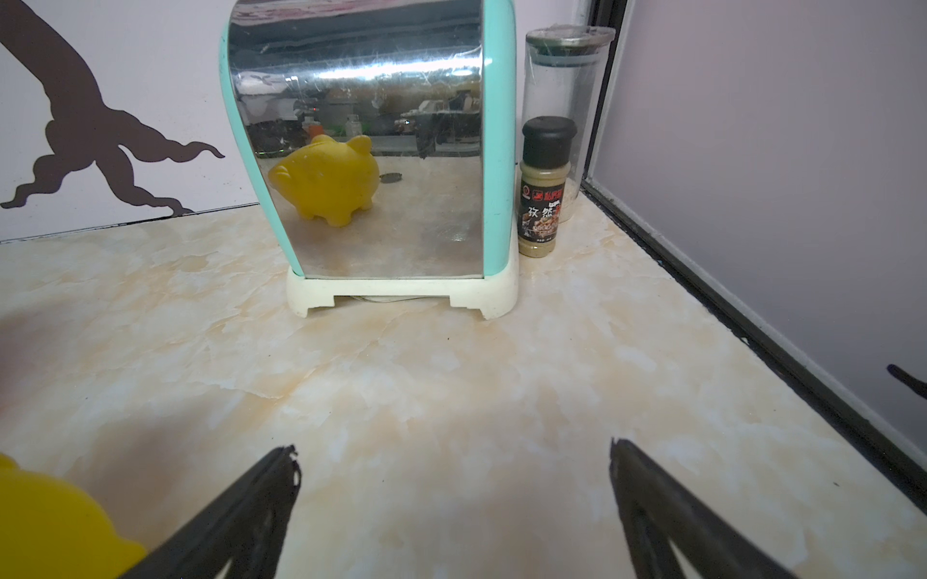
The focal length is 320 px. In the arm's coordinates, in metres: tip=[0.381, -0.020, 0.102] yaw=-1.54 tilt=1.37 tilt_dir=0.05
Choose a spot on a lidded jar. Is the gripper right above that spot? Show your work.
Lidded jar: pixel (567, 75)
Going straight down, the gripper lands at: (465, 560)
Gap right in the image: about 0.093 m
Gap up in the image: about 0.256 m
Image right, in the arm's axes = (cos(yaw), sin(yaw)) = (cos(-1.54), sin(-1.54)) = (0.031, -1.000)
Image up, in the arm's axes = (-sin(yaw), cos(yaw)) = (1.000, 0.031)
Move = gap right * image right + gap up * image up = 0.093 * (0.031, -1.000) + 0.256 * (1.000, 0.031) = (0.259, -0.085) m
Goal = tip + move = (0.381, -0.020) + (0.259, -0.085) = (0.640, -0.105) m
Distance to move = sqrt(0.259^2 + (-0.085)^2) = 0.273 m
Lined up (within 0.02 m)? 0.273 >= 0.02, so no
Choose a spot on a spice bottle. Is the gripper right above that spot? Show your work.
Spice bottle: pixel (545, 187)
Going straight down, the gripper lands at: (465, 560)
Gap right in the image: about 0.074 m
Gap up in the image: about 0.211 m
Image right, in the arm's axes = (cos(yaw), sin(yaw)) = (cos(-1.54), sin(-1.54)) = (0.031, -1.000)
Image up, in the arm's axes = (-sin(yaw), cos(yaw)) = (1.000, 0.031)
Move = gap right * image right + gap up * image up = 0.074 * (0.031, -1.000) + 0.211 * (1.000, 0.031) = (0.213, -0.067) m
Goal = tip + move = (0.381, -0.020) + (0.213, -0.067) = (0.594, -0.087) m
Distance to move = sqrt(0.213^2 + (-0.067)^2) = 0.223 m
Lined up (within 0.02 m)? 0.223 >= 0.02, so no
